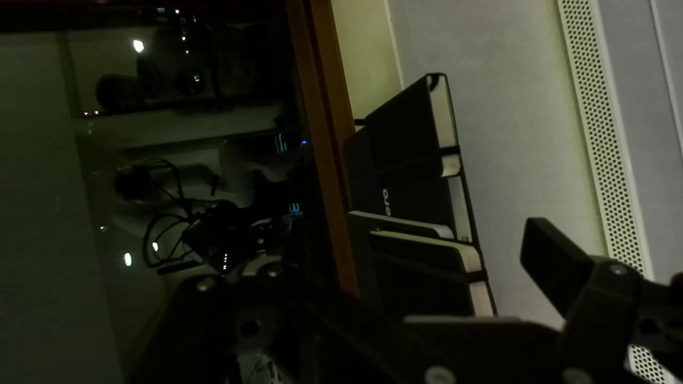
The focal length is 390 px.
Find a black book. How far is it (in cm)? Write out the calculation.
Position in the image: (411, 124)
Edges: (404, 90), (419, 181)
Apparent size = √((419 - 404)² + (181 - 90)²) = 92 px
Physical size ≈ 6.6 cm
Distance = focal length · physical size / apparent size = 390 · 6.6 / 92 = 28.0 cm
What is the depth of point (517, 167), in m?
0.38
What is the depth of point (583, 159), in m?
0.40
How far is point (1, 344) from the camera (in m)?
2.87
